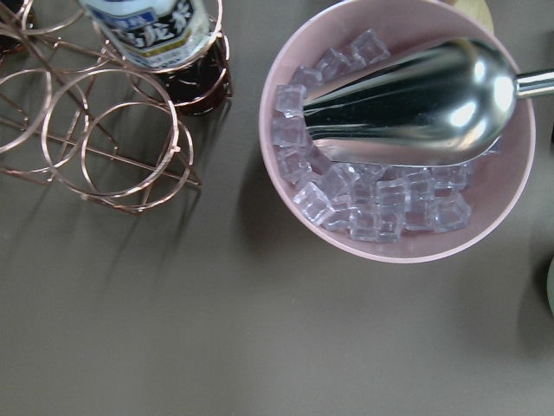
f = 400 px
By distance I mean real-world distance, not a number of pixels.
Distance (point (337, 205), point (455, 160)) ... 9.2 cm
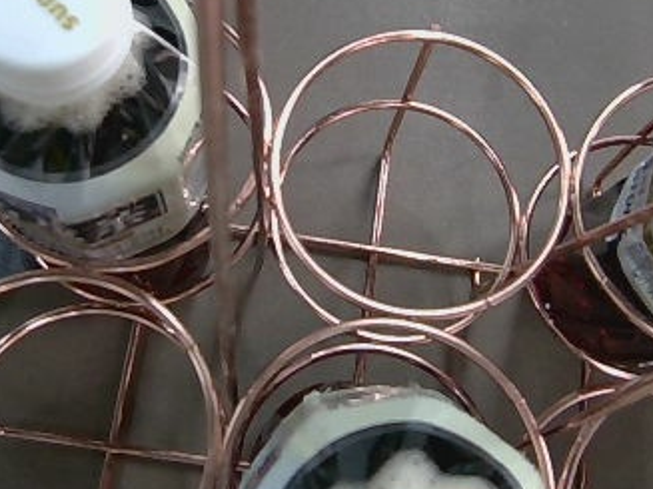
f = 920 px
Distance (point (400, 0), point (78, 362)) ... 20.3 cm
